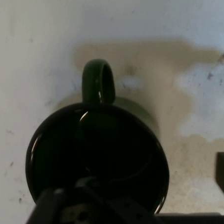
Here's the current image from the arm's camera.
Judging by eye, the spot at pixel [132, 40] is 23.6cm from the camera.
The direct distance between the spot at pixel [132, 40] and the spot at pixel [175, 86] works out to 5.0cm.
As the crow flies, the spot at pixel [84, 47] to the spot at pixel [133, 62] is 4.2cm.
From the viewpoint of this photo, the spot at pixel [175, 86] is 23.7cm away.
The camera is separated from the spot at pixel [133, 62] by 23.9cm.
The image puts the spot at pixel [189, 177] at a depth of 25.0cm.
